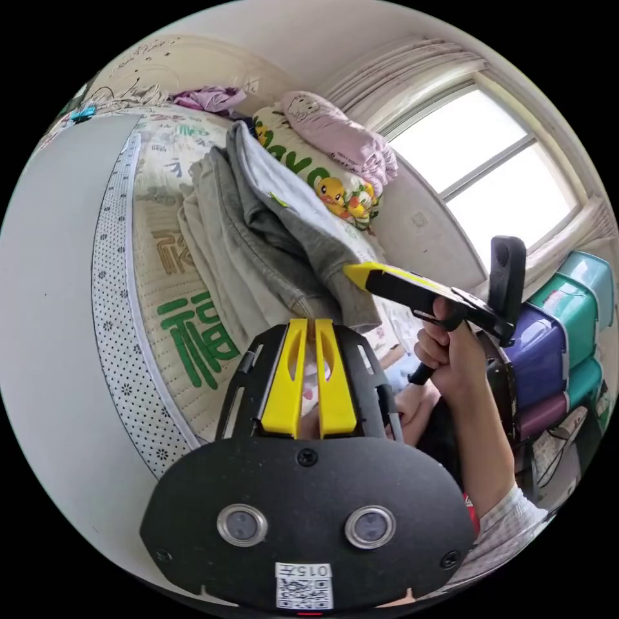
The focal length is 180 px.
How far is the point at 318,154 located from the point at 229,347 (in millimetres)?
950

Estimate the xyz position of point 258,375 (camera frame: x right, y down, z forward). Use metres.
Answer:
(-0.025, 0.028, 0.079)

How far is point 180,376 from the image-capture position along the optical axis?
15.3cm

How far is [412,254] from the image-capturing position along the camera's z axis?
1126mm

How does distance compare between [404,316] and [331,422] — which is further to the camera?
[404,316]

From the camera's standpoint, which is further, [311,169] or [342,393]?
[311,169]

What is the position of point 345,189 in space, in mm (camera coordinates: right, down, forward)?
(159, -590, 724)

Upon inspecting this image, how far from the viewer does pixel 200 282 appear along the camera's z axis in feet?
0.699

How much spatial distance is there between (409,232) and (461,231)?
0.382m

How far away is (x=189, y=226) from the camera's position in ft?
0.712

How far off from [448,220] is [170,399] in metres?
1.523

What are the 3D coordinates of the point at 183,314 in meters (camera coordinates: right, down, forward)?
(-0.150, -0.001, 0.182)

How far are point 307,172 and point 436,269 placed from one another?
102.6 centimetres

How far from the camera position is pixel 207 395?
0.164m

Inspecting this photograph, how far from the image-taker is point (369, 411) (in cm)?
6.4

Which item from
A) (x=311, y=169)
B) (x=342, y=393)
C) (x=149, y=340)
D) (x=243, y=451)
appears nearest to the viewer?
(x=243, y=451)

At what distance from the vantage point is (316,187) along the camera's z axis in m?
0.706

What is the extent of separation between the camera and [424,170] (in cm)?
103.8

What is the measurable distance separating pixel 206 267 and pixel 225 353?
0.120 meters

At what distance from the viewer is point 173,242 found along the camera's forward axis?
0.665 feet

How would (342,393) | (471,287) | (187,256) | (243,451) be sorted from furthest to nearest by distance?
(471,287) > (187,256) > (342,393) > (243,451)

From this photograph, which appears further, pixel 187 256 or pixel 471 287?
pixel 471 287

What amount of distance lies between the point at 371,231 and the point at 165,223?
1.272 m
